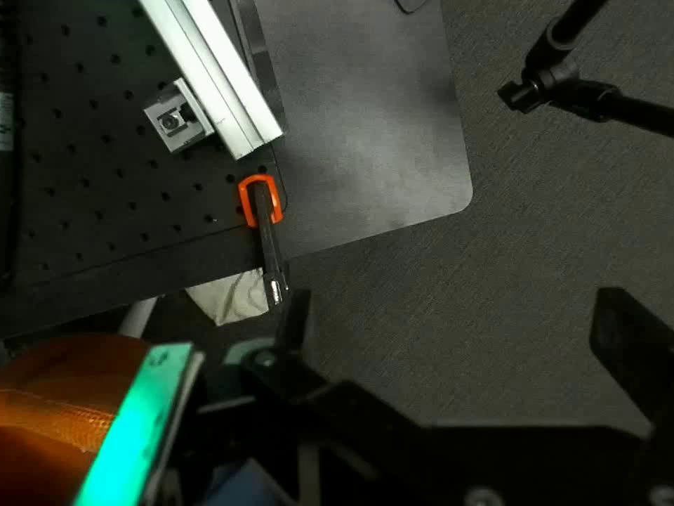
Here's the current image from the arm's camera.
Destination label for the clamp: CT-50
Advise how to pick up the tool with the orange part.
Grip it firmly by its black bar.
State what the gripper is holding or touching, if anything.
Nothing that can be clearly seen.
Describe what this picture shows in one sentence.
A wrist camera looks down at a dark perforated work surface with a metal rail and an orange-and-black tool, beside a grey panel and a grey floor, with dark gripper parts in the foreground.
Can you tell me whether pixel (658, 221) or pixel (51, 169) is closer to the camera?
Pixel (51, 169) is closer.
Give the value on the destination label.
The destination label reads CT-50.
I need to know which of the point located at (21, 415) and pixel (624, 178) is farther from the camera.
Pixel (624, 178) is more distant.
